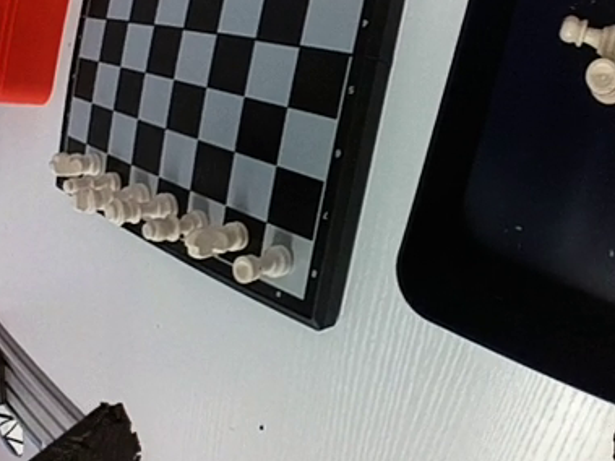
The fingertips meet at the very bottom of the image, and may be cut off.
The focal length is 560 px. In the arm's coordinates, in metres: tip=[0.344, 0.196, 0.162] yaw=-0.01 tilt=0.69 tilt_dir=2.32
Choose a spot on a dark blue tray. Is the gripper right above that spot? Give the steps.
Dark blue tray: at (552, 249)
Spot straight below the gripper: (554, 280)
Offset right in the image ≈ -0.001 m
Offset up in the image ≈ 0.014 m
Image right, in the arm's axes = (cos(yaw), sin(yaw)) = (cos(-0.01), sin(-0.01)) = (1.000, -0.010)
Image up, in the arm's axes = (-sin(yaw), cos(yaw)) = (0.010, 1.000)
Move = offset right × image right + offset up × image up = -0.001 × (1.000, -0.010) + 0.014 × (0.010, 1.000) = (-0.001, 0.014) m
Goal = tip + move = (0.344, 0.196) + (-0.001, 0.014) = (0.343, 0.210) m
Distance to move = √((-0.001)² + 0.014²) = 0.014 m
Lined up (within 0.02 m)? 0.014 < 0.02, so yes
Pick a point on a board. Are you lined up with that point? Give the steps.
Board: at (234, 49)
Spot straight below the gripper: (554, 280)
Offset right in the image ≈ -0.172 m
Offset up in the image ≈ 0.120 m
Image right, in the arm's axes = (cos(yaw), sin(yaw)) = (cos(-0.01), sin(-0.01)) = (1.000, -0.010)
Image up, in the arm's axes = (-sin(yaw), cos(yaw)) = (0.010, 1.000)
Move = offset right × image right + offset up × image up = -0.172 × (1.000, -0.010) + 0.120 × (0.010, 1.000) = (-0.171, 0.122) m
Goal = tip + move = (0.344, 0.196) + (-0.171, 0.122) = (0.173, 0.318) m
Distance to move = √((-0.171)² + 0.122²) = 0.210 m
Lined up (within 0.02 m)? 0.210 ≥ 0.02, so no
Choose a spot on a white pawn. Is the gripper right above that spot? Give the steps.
White pawn: at (275, 263)
Spot straight below the gripper: (554, 280)
Offset right in the image ≈ -0.136 m
Offset up in the image ≈ 0.003 m
Image right, in the arm's axes = (cos(yaw), sin(yaw)) = (cos(-0.01), sin(-0.01)) = (1.000, -0.010)
Image up, in the arm's axes = (-sin(yaw), cos(yaw)) = (0.010, 1.000)
Move = offset right × image right + offset up × image up = -0.136 × (1.000, -0.010) + 0.003 × (0.010, 1.000) = (-0.136, 0.004) m
Goal = tip + move = (0.344, 0.196) + (-0.136, 0.004) = (0.208, 0.200) m
Distance to move = √((-0.136)² + 0.004²) = 0.136 m
Lined up (within 0.02 m)? 0.136 ≥ 0.02, so no
